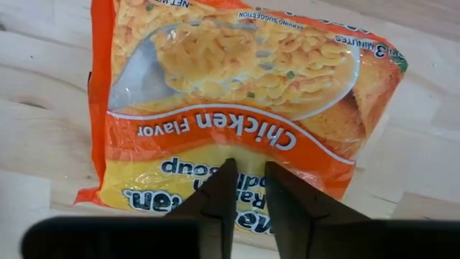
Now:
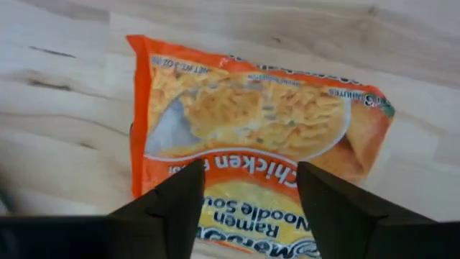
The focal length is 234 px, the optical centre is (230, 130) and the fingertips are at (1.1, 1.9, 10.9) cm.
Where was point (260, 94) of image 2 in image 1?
[254, 37]
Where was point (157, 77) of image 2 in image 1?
[122, 9]
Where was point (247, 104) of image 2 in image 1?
[237, 49]
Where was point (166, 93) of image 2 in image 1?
[134, 31]
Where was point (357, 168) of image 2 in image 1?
[359, 131]
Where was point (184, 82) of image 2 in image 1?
[157, 17]
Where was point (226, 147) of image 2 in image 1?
[209, 103]
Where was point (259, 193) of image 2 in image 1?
[247, 158]
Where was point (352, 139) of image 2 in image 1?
[358, 96]
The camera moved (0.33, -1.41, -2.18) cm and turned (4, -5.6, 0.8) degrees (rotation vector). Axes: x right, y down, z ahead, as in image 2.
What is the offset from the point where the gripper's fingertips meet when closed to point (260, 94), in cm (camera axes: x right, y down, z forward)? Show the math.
In image 1: (254, 37)
Lens distortion: small
Without the rotation = (254, 37) rotated by (-4, 5.6, -0.8) degrees = (275, 54)
Shift in y = 54 − 94 = -40 px
Pixels from centre = 54 − 130 = -76 px
Depth = (focal length × move down − pixels from centre × move ahead) ÷ shift = (234 × (-1.41) − (-76) × (-2.18)) ÷ (-40) = (-329.94 − 165.68) ÷ (-40) = -495.62 ÷ (-40) = 12.4 cm
Right of the camera = (x − centre x) × depth ÷ focal length = (260 − 230) × 12.4 ÷ 234 = 1.6 cm
Down from the camera = (y − centre y) × depth ÷ focal length = (94 − 130) × 12.4 ÷ 234 = -1.9 cm
From the fingertips = (right, down, depth) − fingertips = (1.6, -1.9, 12.4) − (1.1, 1.9, 10.9) = (0.5, -3.8, 1.5) cm
Is that point where the fingertips would close? no
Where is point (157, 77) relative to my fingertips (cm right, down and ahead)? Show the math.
In image 1: (122, 9)
Lens distortion: small
Without the rotation = (122, 9) rotated by (-4, 5.6, -0.8) degrees = (150, 34)
Shift in y = 34 − 77 = -43 px
Pixels from centre = 34 − 130 = -96 px
Depth = (focal length × move down − pixels from centre × move ahead) ÷ shift = (234 × (-1.41) − (-96) × (-2.18)) ÷ (-43) = (-329.94 − 209.28) ÷ (-43) = -539.22 ÷ (-43) = 12.5 cm
Right of the camera = (x − centre x) × depth ÷ focal length = (157 − 230) × 12.5 ÷ 234 = -3.9 cm
Down from the camera = (y − centre y) × depth ÷ focal length = (77 − 130) × 12.5 ÷ 234 = -2.8 cm
From the fingertips = (right, down, depth) − fingertips = (-3.9, -2.8, 12.5) − (1.1, 1.9, 10.9) = (-5.0, -4.7, 1.6) cm
Is that point where the fingertips would close? no
